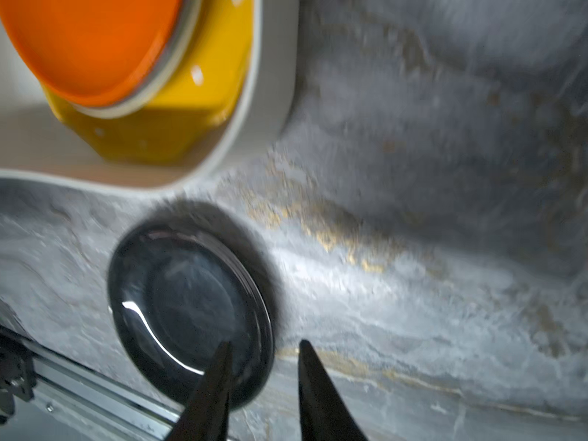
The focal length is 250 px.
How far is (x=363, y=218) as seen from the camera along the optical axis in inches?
6.00

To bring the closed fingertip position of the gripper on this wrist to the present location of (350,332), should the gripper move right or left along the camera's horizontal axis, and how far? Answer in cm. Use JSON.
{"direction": "right", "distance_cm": 4.8}

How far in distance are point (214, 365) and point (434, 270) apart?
0.417ft

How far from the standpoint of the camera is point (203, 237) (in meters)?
0.17

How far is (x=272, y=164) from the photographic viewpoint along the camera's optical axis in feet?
0.52

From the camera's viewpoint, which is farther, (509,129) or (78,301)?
(78,301)

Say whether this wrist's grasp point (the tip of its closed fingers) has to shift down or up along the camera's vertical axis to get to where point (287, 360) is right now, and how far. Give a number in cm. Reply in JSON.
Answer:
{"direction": "down", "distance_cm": 4.9}

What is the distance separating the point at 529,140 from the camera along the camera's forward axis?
0.13 m

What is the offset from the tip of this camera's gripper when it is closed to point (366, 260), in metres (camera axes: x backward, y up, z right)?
(-0.063, 0.026, 0.056)

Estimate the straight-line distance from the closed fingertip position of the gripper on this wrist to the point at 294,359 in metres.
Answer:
0.10

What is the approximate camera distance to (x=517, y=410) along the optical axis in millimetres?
156

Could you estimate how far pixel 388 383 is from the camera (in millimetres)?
172

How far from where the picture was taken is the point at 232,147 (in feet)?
0.28

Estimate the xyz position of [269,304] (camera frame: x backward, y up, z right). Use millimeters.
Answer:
(-180, -57, -19)

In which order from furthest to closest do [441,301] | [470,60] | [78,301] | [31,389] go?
[31,389]
[78,301]
[441,301]
[470,60]

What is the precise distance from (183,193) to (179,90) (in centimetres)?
6.7

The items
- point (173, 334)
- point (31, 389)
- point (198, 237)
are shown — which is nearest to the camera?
point (198, 237)

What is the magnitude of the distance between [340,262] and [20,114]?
11.35 inches

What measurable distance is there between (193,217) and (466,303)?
7.05 inches

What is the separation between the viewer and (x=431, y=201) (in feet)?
0.47

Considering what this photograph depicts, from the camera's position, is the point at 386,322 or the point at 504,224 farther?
the point at 386,322

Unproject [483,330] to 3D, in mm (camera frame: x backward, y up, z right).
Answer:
(-151, -56, 102)

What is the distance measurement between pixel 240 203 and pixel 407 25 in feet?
0.42

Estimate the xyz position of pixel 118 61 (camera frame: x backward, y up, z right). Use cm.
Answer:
(-13.0, 8.7, -10.2)

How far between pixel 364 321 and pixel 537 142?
0.400 feet

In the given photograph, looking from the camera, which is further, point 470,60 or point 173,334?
point 173,334

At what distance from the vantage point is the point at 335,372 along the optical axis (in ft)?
0.59
